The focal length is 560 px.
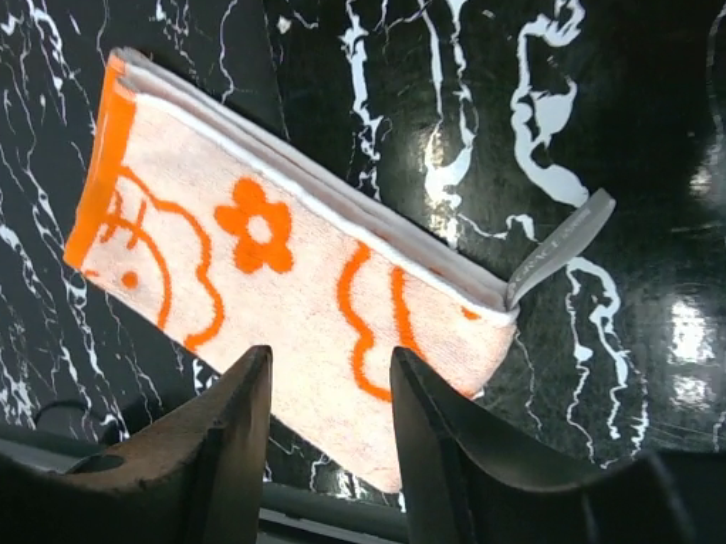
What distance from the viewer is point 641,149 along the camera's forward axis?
202 mm

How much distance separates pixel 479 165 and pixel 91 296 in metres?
0.287

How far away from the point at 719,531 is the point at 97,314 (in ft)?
1.338

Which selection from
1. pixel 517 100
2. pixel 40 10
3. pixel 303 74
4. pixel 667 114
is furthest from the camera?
pixel 40 10

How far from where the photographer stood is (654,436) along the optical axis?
0.754 feet

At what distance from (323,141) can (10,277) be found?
311 millimetres

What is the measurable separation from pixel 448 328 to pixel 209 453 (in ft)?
0.560

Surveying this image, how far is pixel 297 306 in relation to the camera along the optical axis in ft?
0.902

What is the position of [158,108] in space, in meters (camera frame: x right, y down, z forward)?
(-0.103, -0.082, 0.275)

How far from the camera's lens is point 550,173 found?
218 mm

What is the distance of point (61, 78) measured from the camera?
32.7 cm

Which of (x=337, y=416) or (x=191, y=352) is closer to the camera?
(x=337, y=416)

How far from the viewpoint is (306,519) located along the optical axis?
0.354 m

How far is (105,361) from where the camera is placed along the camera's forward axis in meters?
0.395

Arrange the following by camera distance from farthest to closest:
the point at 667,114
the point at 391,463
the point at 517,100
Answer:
the point at 391,463, the point at 517,100, the point at 667,114

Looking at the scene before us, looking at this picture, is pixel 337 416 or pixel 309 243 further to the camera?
pixel 337 416

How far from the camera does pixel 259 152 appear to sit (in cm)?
26.5

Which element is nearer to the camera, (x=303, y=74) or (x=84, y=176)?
(x=303, y=74)

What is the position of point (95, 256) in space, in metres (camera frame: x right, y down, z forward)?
(-0.158, -0.009, 0.320)

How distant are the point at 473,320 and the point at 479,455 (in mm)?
156

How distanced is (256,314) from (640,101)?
0.195 metres

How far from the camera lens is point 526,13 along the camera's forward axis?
0.206m

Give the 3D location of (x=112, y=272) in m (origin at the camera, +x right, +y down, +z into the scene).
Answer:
(-0.149, 0.000, 0.323)
